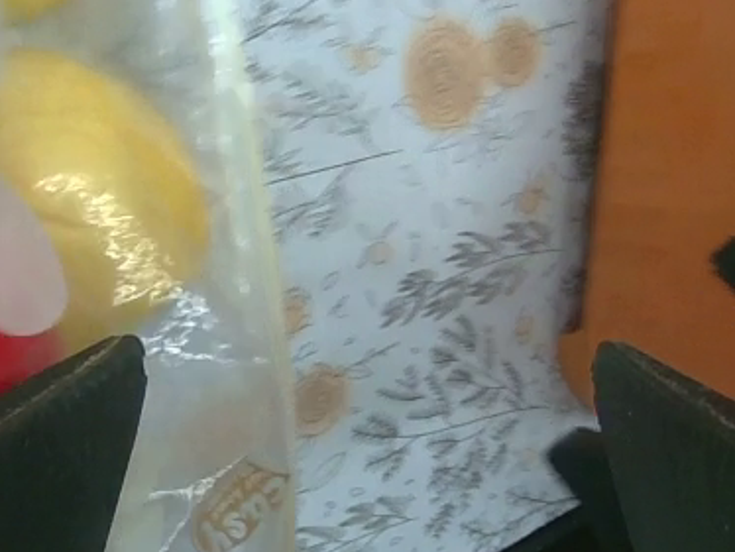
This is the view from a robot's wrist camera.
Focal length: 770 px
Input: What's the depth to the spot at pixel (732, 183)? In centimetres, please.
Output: 29.9 cm.
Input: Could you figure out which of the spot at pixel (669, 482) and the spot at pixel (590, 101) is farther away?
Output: The spot at pixel (590, 101) is further.
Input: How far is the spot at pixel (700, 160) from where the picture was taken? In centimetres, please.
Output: Somewhere near 31.1 cm.
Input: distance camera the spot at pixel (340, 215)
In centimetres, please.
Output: That's 29.5 cm.
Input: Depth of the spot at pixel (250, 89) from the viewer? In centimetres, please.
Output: 26.4 cm or so.
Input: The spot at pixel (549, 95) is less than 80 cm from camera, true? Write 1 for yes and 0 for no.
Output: 1
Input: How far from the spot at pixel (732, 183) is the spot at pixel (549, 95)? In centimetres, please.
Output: 9.4 cm
